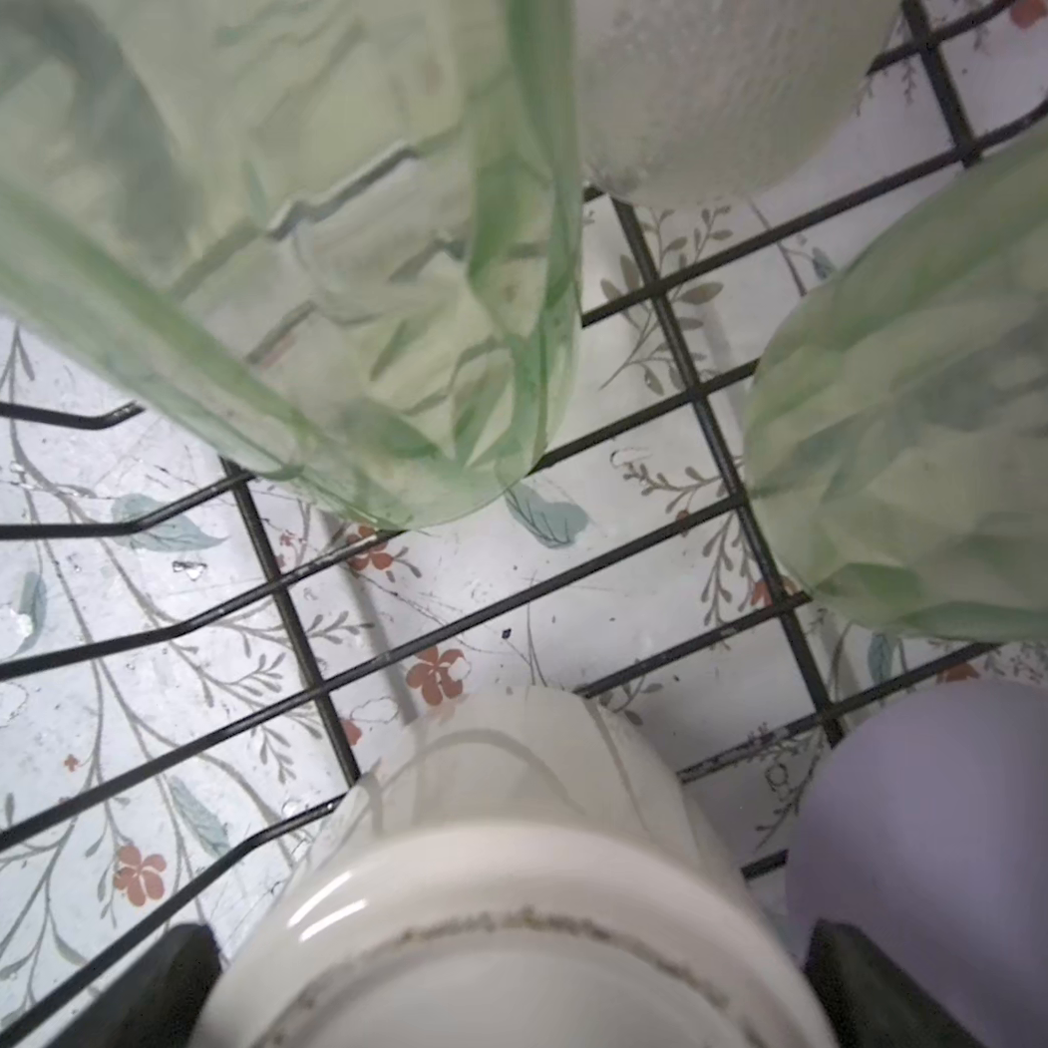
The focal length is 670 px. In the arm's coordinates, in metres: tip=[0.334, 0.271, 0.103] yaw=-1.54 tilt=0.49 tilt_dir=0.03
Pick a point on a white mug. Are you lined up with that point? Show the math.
White mug: at (465, 1028)
Spot straight below the gripper: (507, 963)
Offset right in the image ≈ -0.005 m
Offset up in the image ≈ 0.009 m, ignoring height (the point only appears below the landing spot because of the viewpoint)
Image right, in the arm's axes = (cos(yaw), sin(yaw)) = (cos(-1.54), sin(-1.54)) = (0.031, -1.000)
Image up, in the arm's axes = (-sin(yaw), cos(yaw)) = (1.000, 0.031)
Move = offset right · image right + offset up · image up = -0.005 · (0.031, -1.000) + 0.009 · (1.000, 0.031) = (0.009, 0.005) m
Target = tip + move = (0.334, 0.271) + (0.009, 0.005) = (0.343, 0.276) m
Length of the move = √(0.009² + 0.005²) = 0.010 m
Lined up (within 0.02 m)? 0.010 < 0.02, so yes
